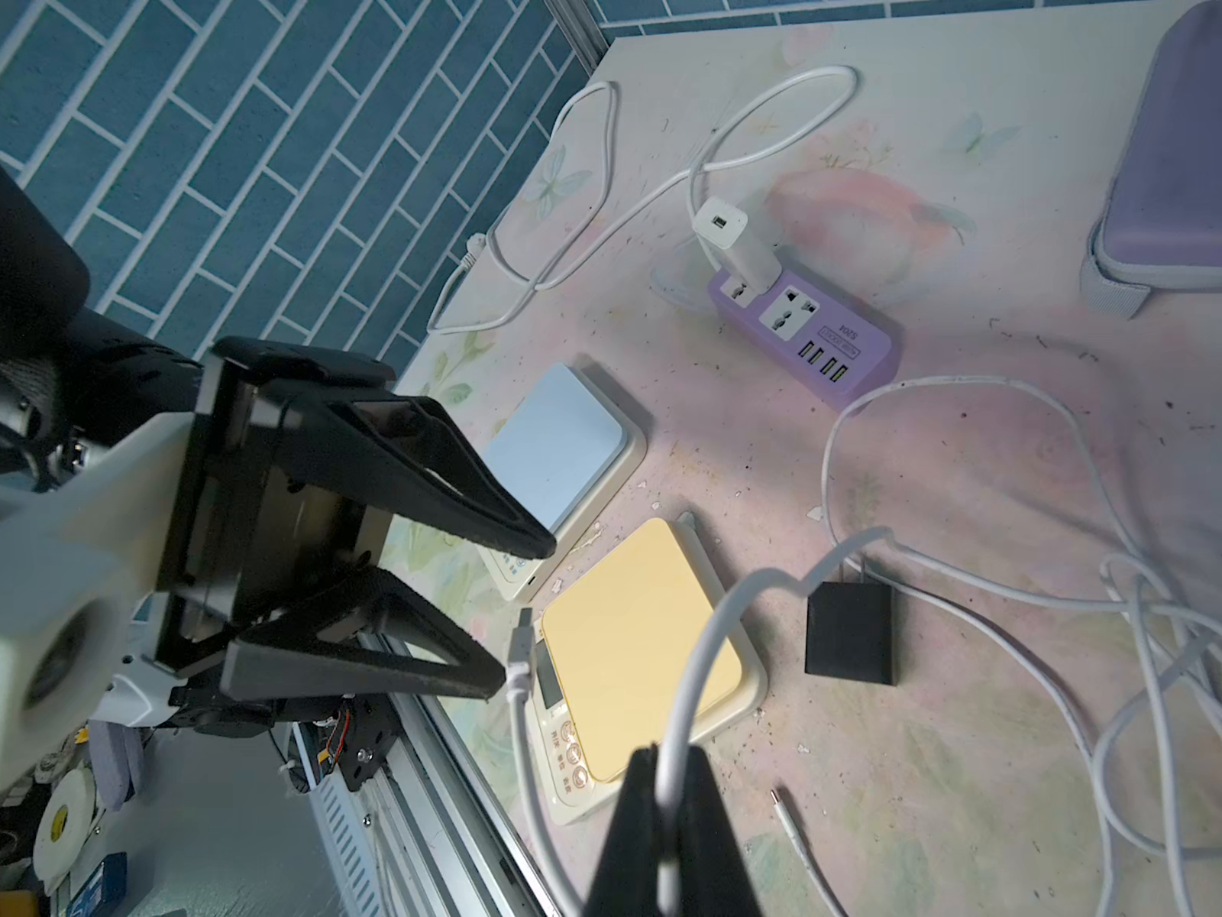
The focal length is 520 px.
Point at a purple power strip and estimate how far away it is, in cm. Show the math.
Location: (839, 354)
Endpoints: (778, 363), (828, 293)
Apparent size = sqrt((828 - 778)^2 + (363 - 293)^2) = 86 px
True size ≈ 5.9 cm
Depth = focal length * true size / apparent size = 520 * 5.9 / 86 = 35.7 cm
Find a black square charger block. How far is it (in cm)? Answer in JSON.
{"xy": [849, 609], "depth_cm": 29.6}
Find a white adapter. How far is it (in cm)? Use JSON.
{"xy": [722, 224], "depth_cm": 36.2}
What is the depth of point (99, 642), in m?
0.092
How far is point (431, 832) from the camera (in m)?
0.417
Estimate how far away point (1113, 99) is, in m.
0.349
